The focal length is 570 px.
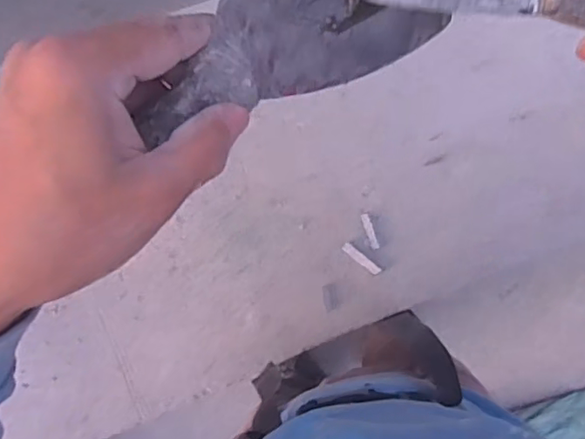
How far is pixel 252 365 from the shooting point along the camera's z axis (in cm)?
65.9

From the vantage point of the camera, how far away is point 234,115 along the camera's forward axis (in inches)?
9.56

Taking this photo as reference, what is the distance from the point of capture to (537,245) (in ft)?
2.20

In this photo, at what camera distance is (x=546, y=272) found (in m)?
1.40

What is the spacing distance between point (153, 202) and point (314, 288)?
45.8 cm

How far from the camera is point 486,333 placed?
1.44m

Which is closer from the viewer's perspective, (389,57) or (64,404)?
(389,57)

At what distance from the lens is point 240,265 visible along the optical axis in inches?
26.30

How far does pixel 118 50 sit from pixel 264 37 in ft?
0.21

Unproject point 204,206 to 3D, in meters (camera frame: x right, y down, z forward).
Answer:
(-0.097, -0.014, 0.669)

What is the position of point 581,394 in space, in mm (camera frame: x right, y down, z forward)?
(759, 456, 1380)

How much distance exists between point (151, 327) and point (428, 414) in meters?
0.40

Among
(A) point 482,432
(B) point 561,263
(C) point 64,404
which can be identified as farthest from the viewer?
(B) point 561,263

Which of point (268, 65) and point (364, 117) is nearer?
point (268, 65)

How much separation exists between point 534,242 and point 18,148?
613 millimetres

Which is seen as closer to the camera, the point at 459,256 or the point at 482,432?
the point at 482,432

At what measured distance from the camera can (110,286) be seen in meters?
0.68

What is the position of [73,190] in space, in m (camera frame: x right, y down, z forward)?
(-0.072, -0.009, 0.202)

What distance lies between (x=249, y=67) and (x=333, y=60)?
0.04m

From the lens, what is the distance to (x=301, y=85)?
26.2 centimetres

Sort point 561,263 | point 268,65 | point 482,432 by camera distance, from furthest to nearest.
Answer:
point 561,263, point 482,432, point 268,65

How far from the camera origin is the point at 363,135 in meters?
0.68

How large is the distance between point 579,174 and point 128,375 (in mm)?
582
